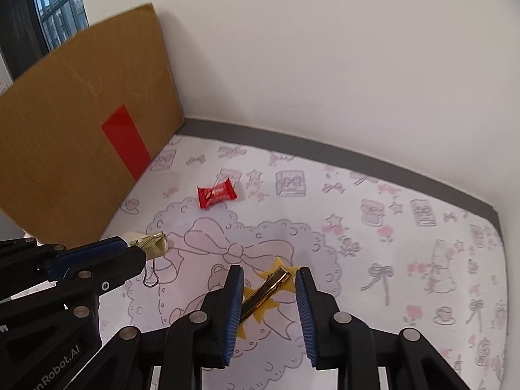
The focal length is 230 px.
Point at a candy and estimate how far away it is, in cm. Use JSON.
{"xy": [223, 190], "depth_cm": 27.0}
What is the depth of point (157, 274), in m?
0.230
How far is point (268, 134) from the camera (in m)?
0.346
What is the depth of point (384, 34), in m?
0.171
